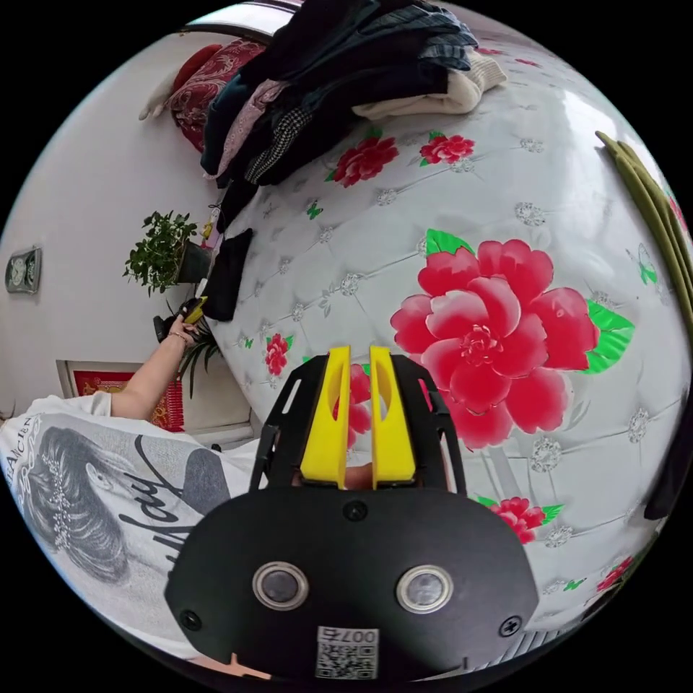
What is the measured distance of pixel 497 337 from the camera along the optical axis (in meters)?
0.121

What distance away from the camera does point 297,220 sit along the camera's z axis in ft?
0.914

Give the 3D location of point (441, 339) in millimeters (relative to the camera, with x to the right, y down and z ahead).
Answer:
(76, -11, 148)

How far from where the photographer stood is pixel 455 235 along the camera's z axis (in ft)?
0.452

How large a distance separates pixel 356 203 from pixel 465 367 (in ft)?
0.711

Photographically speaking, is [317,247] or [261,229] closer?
[317,247]

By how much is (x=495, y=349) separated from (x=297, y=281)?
0.245 metres

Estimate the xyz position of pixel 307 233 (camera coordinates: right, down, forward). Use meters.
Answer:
(-0.053, -0.171, 0.261)

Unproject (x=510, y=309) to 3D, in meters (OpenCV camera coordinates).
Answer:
(0.117, -0.031, 0.114)

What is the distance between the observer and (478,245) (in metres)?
0.126

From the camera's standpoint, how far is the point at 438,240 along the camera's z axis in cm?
14.7

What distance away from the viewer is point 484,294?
126mm

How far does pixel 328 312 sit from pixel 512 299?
7.00 inches

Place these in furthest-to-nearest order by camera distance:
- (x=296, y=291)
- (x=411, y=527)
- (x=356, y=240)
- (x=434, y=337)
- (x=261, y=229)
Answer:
(x=261, y=229) > (x=296, y=291) > (x=356, y=240) > (x=434, y=337) > (x=411, y=527)

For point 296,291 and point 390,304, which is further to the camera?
point 296,291

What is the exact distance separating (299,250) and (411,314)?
196mm

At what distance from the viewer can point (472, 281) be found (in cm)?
13.1

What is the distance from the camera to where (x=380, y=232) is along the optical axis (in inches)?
7.30

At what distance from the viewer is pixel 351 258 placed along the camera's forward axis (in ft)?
0.681

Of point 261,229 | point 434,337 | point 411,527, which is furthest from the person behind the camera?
point 261,229

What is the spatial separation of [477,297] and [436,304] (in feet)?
0.109

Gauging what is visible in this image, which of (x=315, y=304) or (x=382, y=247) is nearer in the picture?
(x=382, y=247)

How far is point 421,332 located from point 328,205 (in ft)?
0.719
